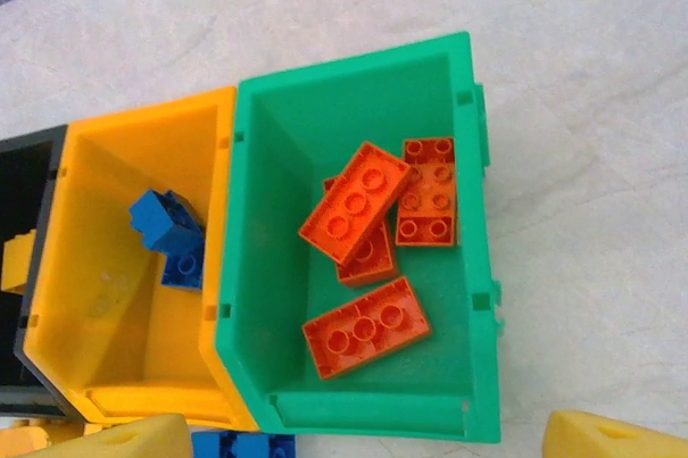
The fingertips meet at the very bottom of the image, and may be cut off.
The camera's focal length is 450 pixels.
Q: How far apart sideways are the gripper tips and the green bin located at (273, 198), and in what direction in cm? Answer in JSON. Positive means right.
A: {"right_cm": -4.8}
Q: Along the approach axis only, how far from the fingertips to the green bin located at (273, 198) in cm? Answer in JSON.
A: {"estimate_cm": 16.5}
Q: State the distance between the gripper fingertips and the black bin located at (23, 186). Report lengths in cm. Answer in JSON.
A: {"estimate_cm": 37.5}
Q: Horizontally speaking, is the yellow bin located at (114, 323) right of the tool tip? Answer in JSON.
A: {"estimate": false}
